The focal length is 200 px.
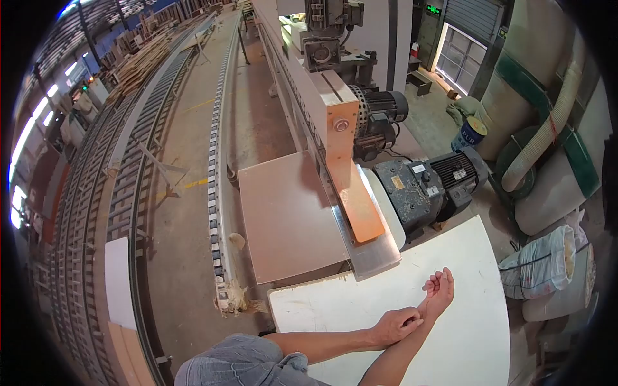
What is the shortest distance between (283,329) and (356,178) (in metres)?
0.485

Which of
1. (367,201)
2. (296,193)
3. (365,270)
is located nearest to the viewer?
(365,270)

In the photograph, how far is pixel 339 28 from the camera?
0.408 meters

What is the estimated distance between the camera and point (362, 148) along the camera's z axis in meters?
0.736

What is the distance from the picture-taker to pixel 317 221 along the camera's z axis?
54.9 centimetres

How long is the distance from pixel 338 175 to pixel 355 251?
223 mm

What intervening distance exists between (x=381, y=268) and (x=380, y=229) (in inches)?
4.35

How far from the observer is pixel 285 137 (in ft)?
6.407

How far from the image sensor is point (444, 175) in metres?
0.656

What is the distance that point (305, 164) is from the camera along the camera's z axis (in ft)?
2.177

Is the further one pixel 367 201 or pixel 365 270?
pixel 367 201

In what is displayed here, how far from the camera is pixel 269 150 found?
186.5 cm

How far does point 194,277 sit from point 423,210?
170.7 cm

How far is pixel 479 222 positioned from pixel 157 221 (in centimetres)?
254.6

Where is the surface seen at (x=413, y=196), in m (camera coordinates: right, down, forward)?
(0.324, 0.041, 0.602)

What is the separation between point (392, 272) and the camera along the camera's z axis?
0.486 meters

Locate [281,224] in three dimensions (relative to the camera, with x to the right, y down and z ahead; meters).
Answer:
(-0.095, 0.115, 0.550)

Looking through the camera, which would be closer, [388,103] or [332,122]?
[332,122]

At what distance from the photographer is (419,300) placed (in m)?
0.435

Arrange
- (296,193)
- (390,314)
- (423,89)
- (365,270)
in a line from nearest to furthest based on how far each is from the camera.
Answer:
(390,314) → (365,270) → (296,193) → (423,89)

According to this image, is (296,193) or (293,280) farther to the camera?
(296,193)

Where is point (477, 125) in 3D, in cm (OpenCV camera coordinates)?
(173.0, -62.2, 152.2)

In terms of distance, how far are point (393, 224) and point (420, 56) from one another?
13.367ft
